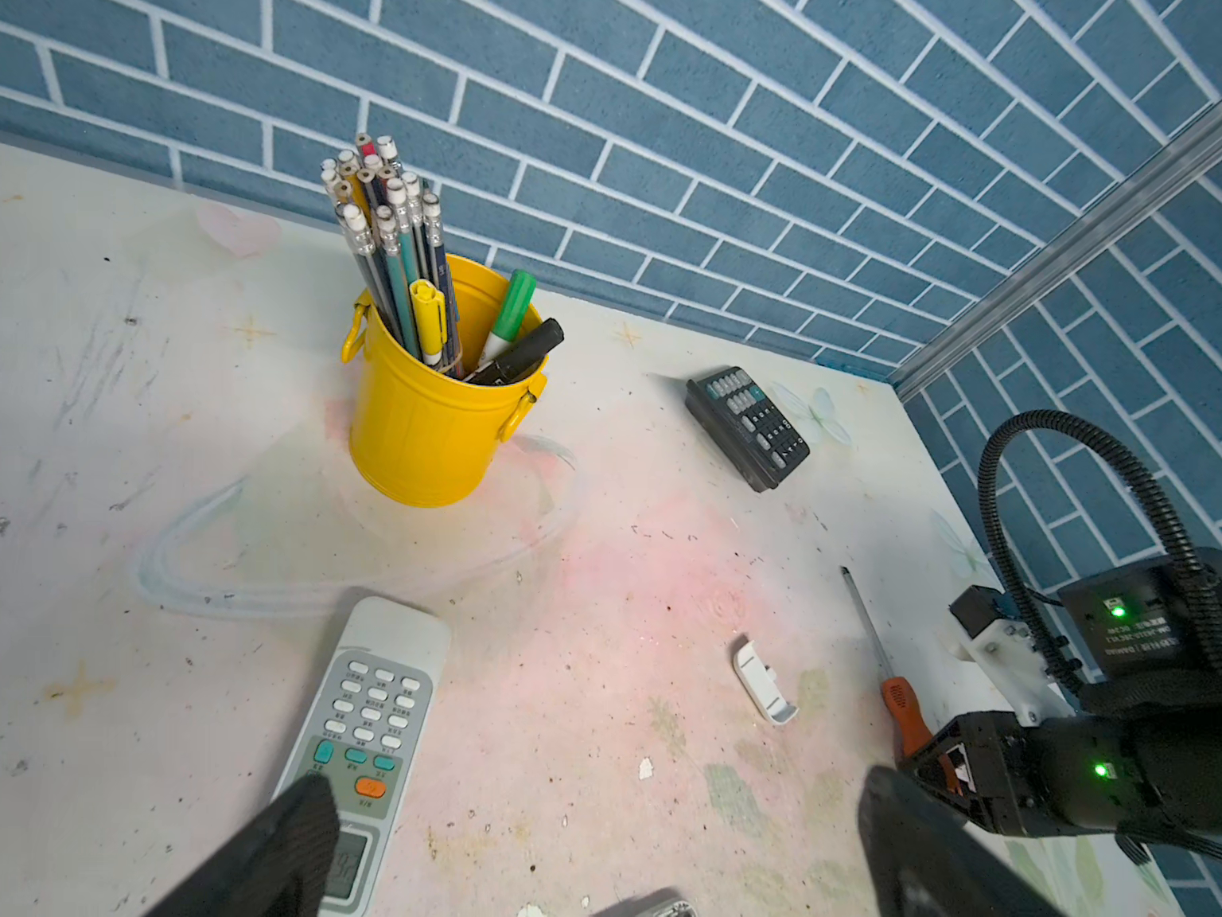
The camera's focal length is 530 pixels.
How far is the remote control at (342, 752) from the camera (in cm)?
24.7
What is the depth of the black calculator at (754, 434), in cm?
49.7
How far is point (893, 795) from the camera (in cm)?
8.3
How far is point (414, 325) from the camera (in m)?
0.268
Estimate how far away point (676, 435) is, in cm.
50.7
